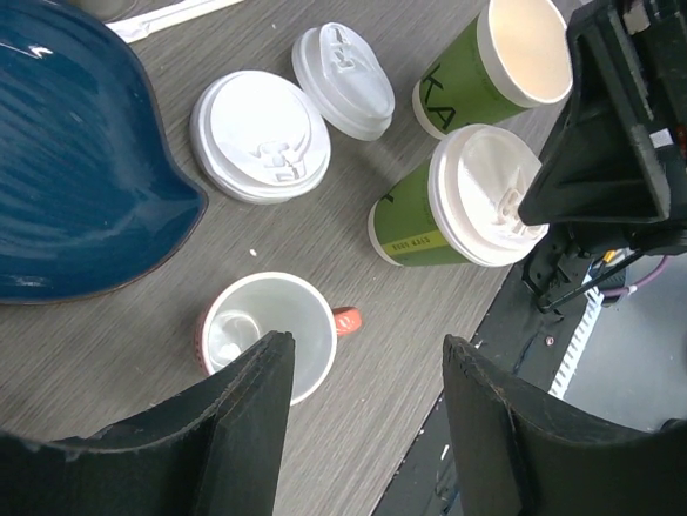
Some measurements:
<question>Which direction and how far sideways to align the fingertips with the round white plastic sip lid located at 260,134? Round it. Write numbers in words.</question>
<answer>left by seven centimetres</answer>
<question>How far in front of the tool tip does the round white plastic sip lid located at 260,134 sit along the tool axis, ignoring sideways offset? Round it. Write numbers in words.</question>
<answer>eighteen centimetres</answer>
